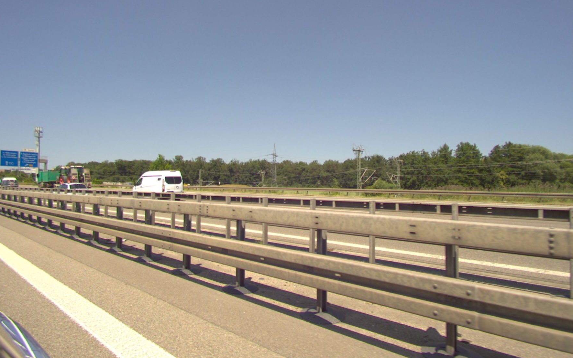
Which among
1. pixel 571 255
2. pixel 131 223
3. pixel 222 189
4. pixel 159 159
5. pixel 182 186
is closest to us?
pixel 571 255

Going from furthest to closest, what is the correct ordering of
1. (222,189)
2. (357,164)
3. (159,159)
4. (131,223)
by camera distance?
(159,159) > (357,164) > (222,189) > (131,223)

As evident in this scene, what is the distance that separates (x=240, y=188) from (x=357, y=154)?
87.6 ft

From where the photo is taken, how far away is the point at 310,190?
32.5 meters

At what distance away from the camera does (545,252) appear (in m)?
2.20

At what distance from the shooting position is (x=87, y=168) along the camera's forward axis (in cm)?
4575

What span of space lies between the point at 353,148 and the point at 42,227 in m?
52.2

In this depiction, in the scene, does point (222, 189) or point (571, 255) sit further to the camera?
point (222, 189)

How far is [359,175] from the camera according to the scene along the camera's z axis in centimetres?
5757

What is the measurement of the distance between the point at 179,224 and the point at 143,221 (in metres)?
2.17

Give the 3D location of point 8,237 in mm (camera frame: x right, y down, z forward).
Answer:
(-7536, 1559, 8589)

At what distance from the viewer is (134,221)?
1322 cm

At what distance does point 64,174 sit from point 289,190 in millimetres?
37003

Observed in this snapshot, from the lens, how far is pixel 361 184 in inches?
2267

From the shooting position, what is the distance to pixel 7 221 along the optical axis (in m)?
12.6

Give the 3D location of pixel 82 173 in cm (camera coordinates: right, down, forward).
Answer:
(-2866, -78, 4456)

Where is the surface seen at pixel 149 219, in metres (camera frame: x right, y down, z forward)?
(-5.89, 1.67, 13.74)

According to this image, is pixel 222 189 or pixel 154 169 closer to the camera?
pixel 222 189

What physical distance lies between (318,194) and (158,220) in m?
21.0

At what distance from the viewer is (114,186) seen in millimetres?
71637

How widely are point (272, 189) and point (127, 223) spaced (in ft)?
78.8

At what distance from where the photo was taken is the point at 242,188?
38976 mm

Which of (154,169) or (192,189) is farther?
(154,169)
